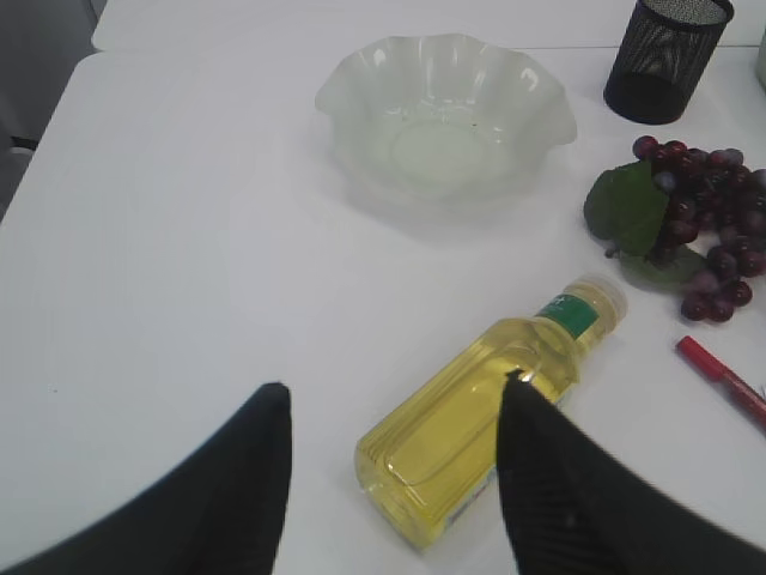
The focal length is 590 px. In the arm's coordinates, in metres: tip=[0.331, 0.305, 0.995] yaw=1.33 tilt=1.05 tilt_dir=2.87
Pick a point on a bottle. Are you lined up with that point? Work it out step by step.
Bottle: pixel (479, 419)
Where the gripper would land if lowered vertically: below the picture
Error right in the picture ≈ 0.060 m
Error up in the picture ≈ 0.090 m
Picture right, in the arm's axes = (cos(yaw), sin(yaw)) = (cos(1.33), sin(1.33)) = (0.238, 0.971)
Picture up, in the arm's axes = (-sin(yaw), cos(yaw)) = (-0.971, 0.238)
Move = error right × picture right + error up × picture up = 0.060 × (0.238, 0.971) + 0.090 × (-0.971, 0.238) = (-0.073, 0.080) m
Target = tip + move = (0.331, 0.305) + (-0.073, 0.080) = (0.258, 0.385) m
Distance to move = √((-0.073)² + 0.080²) = 0.108 m
Lined up (within 0.02 m)? 0.108 ≥ 0.02, so no
